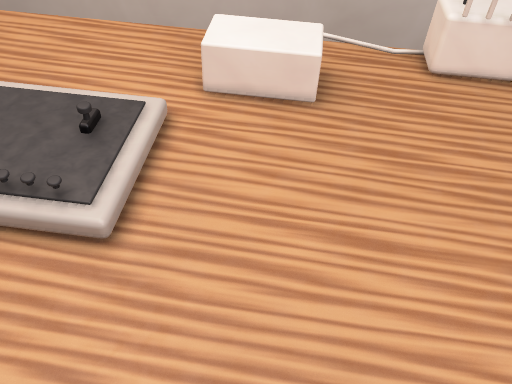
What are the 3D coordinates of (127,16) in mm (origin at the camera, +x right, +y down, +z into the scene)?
(-677, -925, 2393)

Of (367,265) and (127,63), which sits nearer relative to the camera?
(367,265)

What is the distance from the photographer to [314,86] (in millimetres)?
1155

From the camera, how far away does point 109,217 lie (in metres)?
0.825

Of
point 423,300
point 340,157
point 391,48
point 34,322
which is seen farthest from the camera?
point 391,48

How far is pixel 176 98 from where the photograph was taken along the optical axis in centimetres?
118.4

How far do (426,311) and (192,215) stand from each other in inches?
18.01

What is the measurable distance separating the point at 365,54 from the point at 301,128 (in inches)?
17.76

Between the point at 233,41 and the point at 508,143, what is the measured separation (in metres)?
0.715

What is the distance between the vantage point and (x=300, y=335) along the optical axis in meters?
0.719

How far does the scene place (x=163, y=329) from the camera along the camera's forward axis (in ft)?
2.353

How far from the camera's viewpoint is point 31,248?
820 mm

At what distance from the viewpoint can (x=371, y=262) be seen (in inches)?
32.57

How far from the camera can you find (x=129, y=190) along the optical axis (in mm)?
909

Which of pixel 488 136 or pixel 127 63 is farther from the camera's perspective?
pixel 127 63

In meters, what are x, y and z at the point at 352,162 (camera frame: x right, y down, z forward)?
(0.218, -0.067, 1.027)

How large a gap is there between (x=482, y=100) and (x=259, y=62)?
620 mm

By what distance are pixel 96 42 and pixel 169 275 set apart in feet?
2.983

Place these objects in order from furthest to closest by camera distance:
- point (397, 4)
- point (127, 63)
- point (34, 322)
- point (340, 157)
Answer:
point (397, 4) > point (127, 63) > point (340, 157) > point (34, 322)

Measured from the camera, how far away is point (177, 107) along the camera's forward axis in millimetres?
1155

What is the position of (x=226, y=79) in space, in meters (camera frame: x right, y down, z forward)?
(-0.076, -0.291, 1.173)

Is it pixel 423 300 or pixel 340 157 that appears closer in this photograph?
pixel 423 300

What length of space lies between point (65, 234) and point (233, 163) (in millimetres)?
374
